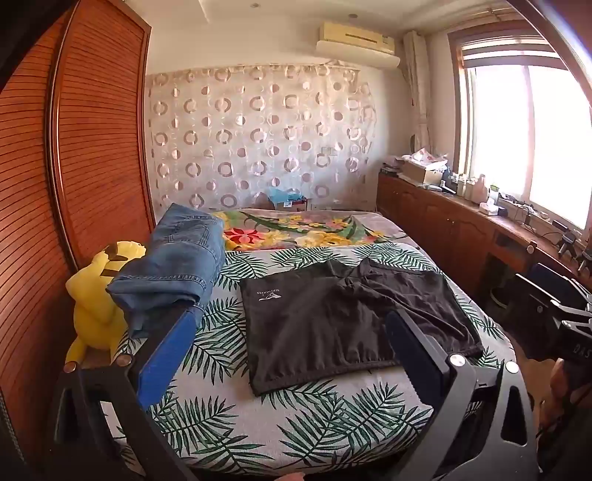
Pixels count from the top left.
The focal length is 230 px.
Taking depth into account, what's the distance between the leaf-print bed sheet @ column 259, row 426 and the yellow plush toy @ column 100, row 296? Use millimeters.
518 millimeters
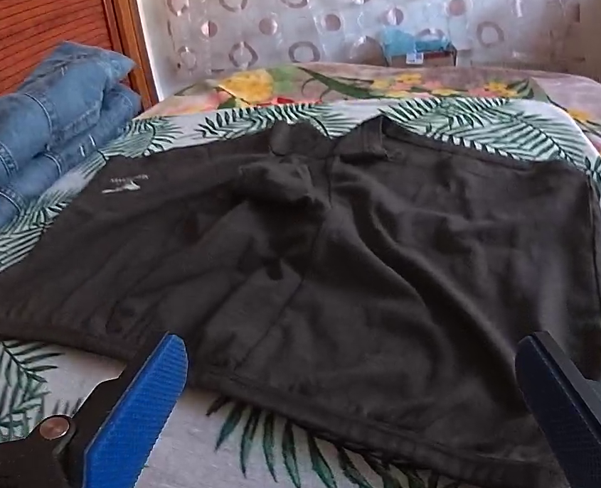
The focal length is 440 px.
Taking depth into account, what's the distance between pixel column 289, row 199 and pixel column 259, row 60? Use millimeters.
2040 millimeters
